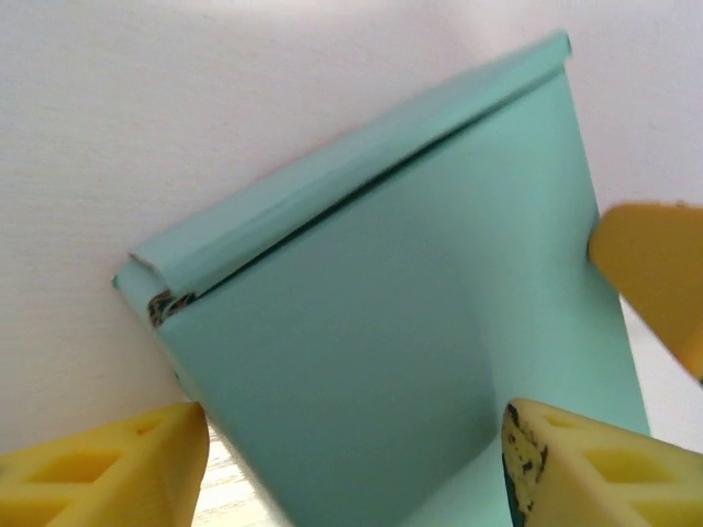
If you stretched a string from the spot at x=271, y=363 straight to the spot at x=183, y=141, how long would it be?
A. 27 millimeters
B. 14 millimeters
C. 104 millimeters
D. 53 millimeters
D
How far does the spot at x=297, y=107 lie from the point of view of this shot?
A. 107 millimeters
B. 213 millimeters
A
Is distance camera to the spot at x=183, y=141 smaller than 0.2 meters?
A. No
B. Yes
B
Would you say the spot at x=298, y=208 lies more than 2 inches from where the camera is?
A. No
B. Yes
B
